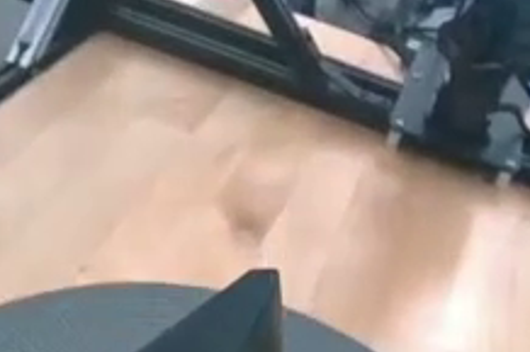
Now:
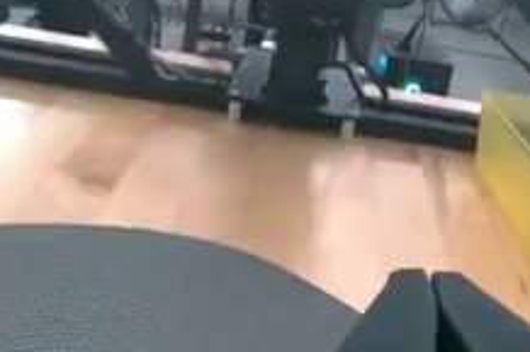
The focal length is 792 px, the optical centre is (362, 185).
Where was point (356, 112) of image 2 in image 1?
[515, 163]
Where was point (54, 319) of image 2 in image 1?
out of view
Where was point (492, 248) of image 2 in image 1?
out of view
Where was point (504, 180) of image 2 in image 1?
out of view
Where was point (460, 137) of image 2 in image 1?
out of view
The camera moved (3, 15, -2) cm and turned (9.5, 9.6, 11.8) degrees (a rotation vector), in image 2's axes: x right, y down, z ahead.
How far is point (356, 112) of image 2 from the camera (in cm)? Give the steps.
Match in image 1: (515, 163)
Lens distortion: small
Without the rotation = (515, 163) rotated by (-9.5, -9.6, -11.8) degrees = (387, 277)
Shift in y = 277 - 112 = 165 px
Pixels from centre = 277 - 185 = 92 px
Depth = (focal length * move down - pixels from centre * move ahead) / shift = (792 * 15 - 92 * (-2)) / 165 = (11880 - (-184)) / 165 = 12064 / 165 = 73.1 cm
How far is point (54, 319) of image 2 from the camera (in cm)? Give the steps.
Match in image 1: out of view, so can't triangulate
Depth ≈ 39.6 cm
